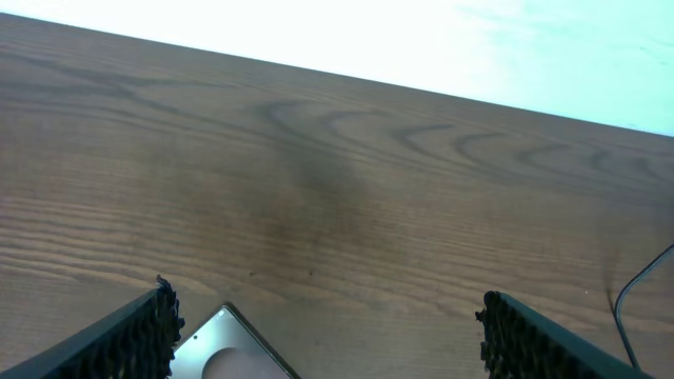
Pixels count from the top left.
**Question:** Need depth of pixel (x=659, y=196) from the camera.
**Answer:** The depth is 54.4 cm.

**Question:** Can you measure pixel (x=177, y=264) to pixel (x=313, y=26)?
**Answer:** It's about 35.3 cm.

**Question:** How far into the scene is pixel (x=530, y=139), counting from the camera?
**Answer:** It's about 55.0 cm away.

**Question:** Compute the depth of pixel (x=357, y=41) in camera coordinates.
**Answer:** 49.2 cm or so.

**Question:** Length of the straight line joining pixel (x=357, y=41) and pixel (x=18, y=124)?
**Answer:** approx 43.7 cm

**Question:** From the camera, how far is pixel (x=18, y=124)?
**Answer:** Depth: 39.9 cm.

**Question:** How far from the camera would you say pixel (x=313, y=26) is?
**Answer:** That's 47.4 cm.

